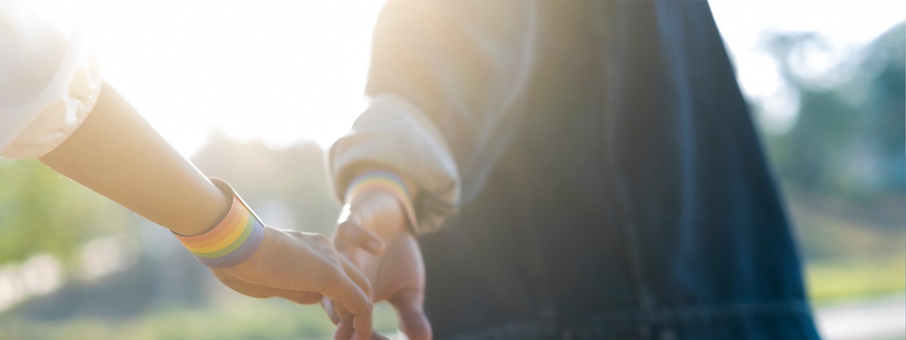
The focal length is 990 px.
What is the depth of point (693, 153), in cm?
111.7
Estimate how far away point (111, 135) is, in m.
0.777
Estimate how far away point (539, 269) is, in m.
1.137
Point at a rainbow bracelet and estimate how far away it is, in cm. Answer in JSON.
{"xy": [227, 235], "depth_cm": 85.8}
